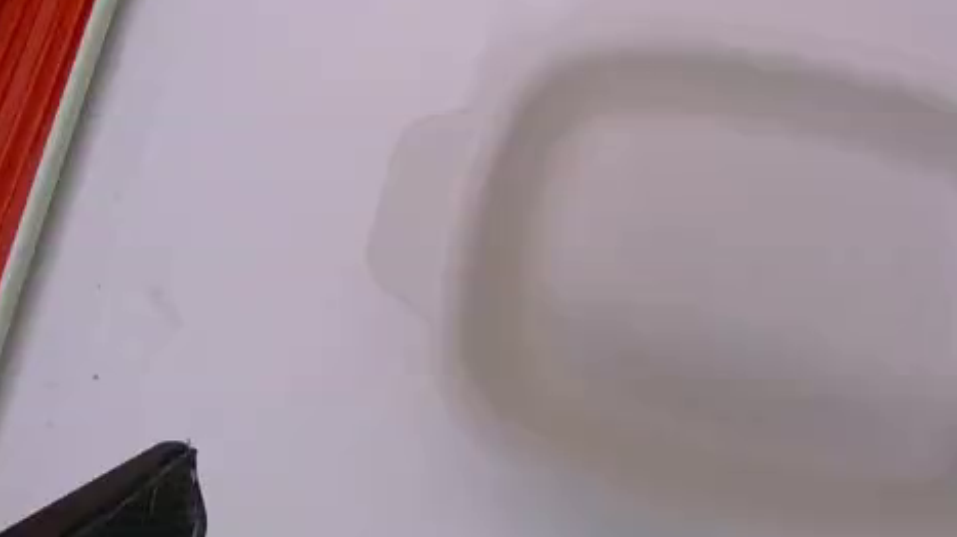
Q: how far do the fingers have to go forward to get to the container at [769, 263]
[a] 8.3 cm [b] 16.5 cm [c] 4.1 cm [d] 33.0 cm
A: b
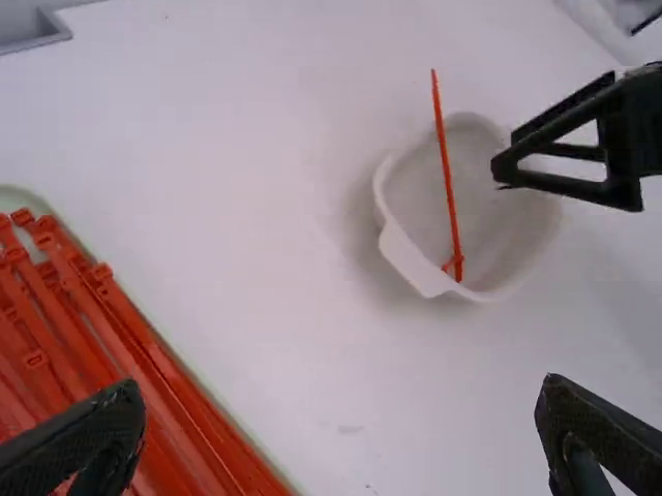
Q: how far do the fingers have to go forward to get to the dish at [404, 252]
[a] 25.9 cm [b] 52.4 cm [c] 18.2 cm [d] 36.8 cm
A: c
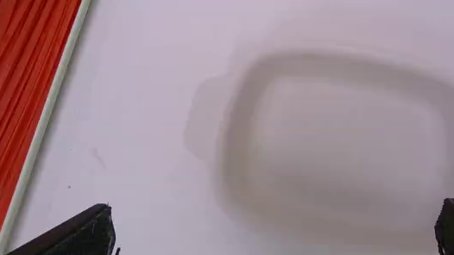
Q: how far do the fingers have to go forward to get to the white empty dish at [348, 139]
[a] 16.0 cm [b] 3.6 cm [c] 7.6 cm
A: a
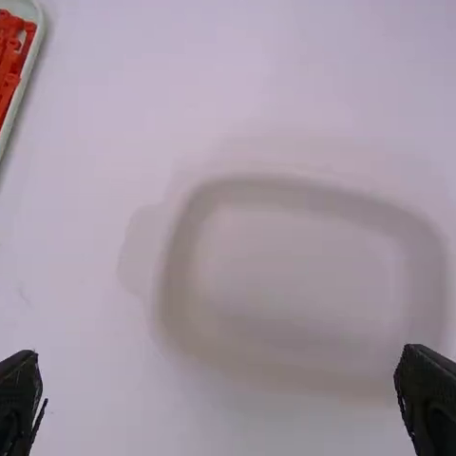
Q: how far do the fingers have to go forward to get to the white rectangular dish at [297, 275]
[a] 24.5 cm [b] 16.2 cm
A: b
